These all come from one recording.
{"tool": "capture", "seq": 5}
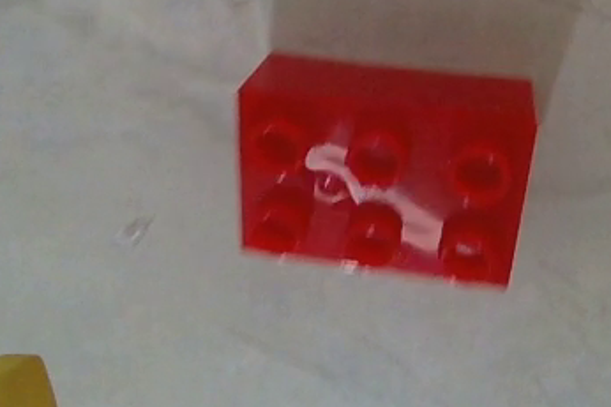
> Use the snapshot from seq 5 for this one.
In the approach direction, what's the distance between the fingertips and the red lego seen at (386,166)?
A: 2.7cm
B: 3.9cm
A
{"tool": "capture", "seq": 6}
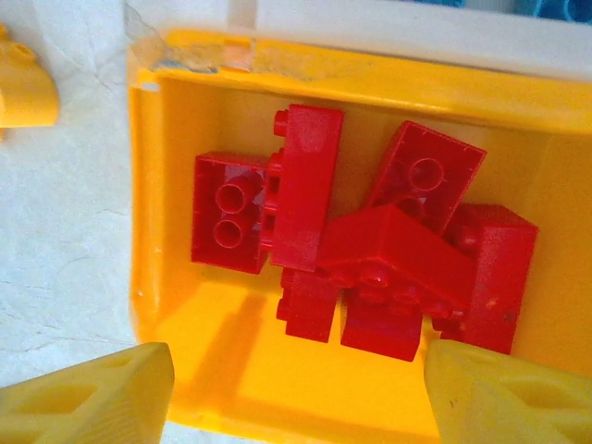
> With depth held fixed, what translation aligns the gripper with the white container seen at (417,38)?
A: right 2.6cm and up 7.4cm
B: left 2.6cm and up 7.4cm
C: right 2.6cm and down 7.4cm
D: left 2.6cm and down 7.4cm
A
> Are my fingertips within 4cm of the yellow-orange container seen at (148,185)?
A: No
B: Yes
A
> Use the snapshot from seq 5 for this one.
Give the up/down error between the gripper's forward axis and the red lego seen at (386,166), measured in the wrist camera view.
up 1.9cm
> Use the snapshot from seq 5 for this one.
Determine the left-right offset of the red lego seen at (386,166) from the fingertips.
right 0.4cm
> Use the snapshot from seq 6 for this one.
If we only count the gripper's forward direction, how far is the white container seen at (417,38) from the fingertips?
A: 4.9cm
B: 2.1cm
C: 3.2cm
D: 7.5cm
B
